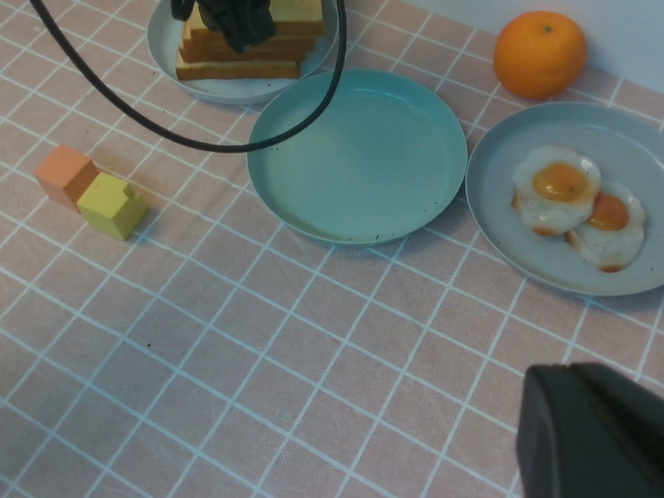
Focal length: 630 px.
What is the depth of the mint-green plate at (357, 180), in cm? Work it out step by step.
Physical size ≈ 17.8 cm
Edges: (292, 227), (441, 100)
Apparent size = √((441 - 292)² + (227 - 100)²) = 196 px
Depth = focal length · physical size / apparent size = 630 · 17.8 / 196 = 57.2 cm
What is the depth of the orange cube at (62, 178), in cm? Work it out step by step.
Physical size ≈ 4.7 cm
Edges: (52, 199), (77, 150)
Apparent size = √((77 - 52)² + (199 - 150)²) = 55 px
Depth = focal length · physical size / apparent size = 630 · 4.7 / 55 = 53.8 cm
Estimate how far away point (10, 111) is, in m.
0.60
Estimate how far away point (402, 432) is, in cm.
43.1
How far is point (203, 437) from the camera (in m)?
0.43
